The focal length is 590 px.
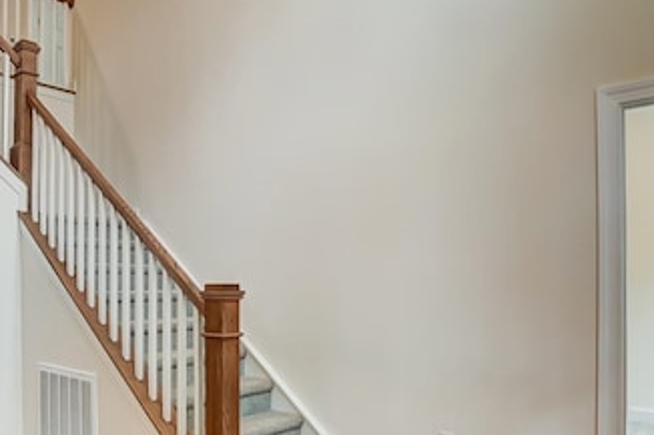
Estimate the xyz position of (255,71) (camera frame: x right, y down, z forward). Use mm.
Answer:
(-498, -949, 3987)

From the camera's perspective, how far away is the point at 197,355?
2686 millimetres

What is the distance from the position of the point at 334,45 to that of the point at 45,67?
9.58 feet

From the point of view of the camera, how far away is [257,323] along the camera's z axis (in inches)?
150

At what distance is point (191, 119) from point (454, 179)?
2034mm

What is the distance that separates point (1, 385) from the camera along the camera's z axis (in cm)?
350

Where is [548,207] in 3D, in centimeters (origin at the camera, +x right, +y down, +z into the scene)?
(96, -2, 295)

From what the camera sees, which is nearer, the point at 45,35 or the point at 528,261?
the point at 528,261

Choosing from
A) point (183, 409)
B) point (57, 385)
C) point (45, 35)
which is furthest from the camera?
point (45, 35)

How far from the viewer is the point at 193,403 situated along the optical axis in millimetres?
2894

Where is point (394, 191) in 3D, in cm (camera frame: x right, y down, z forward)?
(33, -13, 336)

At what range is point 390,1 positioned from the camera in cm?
347

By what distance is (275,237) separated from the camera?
3.78 metres

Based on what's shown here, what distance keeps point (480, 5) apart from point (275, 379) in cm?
233

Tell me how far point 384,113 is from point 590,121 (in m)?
0.99

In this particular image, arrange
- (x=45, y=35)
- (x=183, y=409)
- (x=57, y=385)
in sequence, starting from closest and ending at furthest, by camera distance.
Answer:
(x=183, y=409) < (x=57, y=385) < (x=45, y=35)

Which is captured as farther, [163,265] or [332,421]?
[332,421]

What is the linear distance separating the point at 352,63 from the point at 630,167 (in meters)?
3.26

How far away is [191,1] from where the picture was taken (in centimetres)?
441

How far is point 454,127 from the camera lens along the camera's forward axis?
10.6 ft

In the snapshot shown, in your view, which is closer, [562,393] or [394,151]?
[562,393]

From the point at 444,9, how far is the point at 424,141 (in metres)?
0.66

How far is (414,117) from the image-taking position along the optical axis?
3.34 meters
